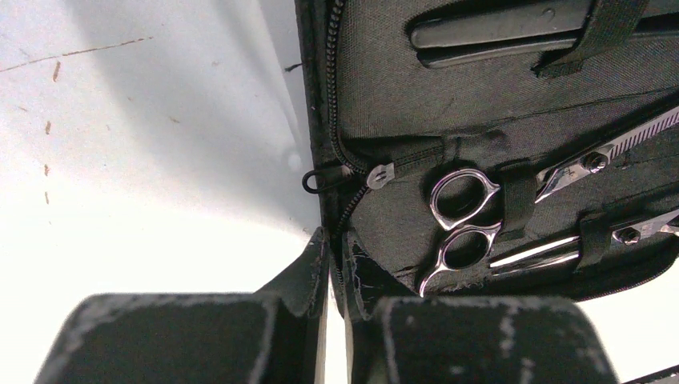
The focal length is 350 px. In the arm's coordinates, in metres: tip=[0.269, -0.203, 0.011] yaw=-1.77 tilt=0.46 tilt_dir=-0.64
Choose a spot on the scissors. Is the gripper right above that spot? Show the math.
Scissors: at (590, 160)
Where the gripper would land: (337, 235)
Gap right in the picture ~ 0.113 m
Gap up in the picture ~ 0.028 m
Picture right, in the arm's axes = (cos(yaw), sin(yaw)) = (cos(-1.77), sin(-1.77)) = (-0.198, -0.980)
Picture up, in the arm's axes = (-sin(yaw), cos(yaw)) = (0.980, -0.198)
Move = gap right * picture right + gap up * picture up = 0.113 * (-0.198, -0.980) + 0.028 * (0.980, -0.198) = (0.005, -0.116) m
Target = tip + move = (0.269, -0.203) + (0.005, -0.116) = (0.274, -0.319) m
Length of the move = sqrt(0.005**2 + (-0.116)**2) = 0.116 m
Lined up (within 0.02 m)? 0.116 >= 0.02, so no
